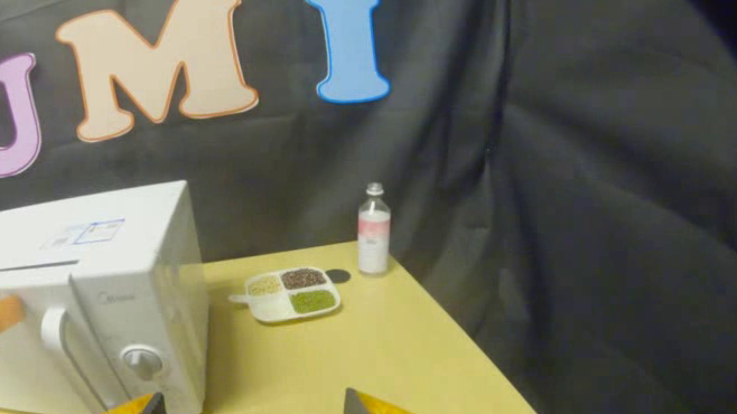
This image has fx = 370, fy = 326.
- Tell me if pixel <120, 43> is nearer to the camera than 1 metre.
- yes
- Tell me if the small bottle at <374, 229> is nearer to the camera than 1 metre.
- yes
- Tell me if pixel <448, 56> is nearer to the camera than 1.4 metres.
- yes
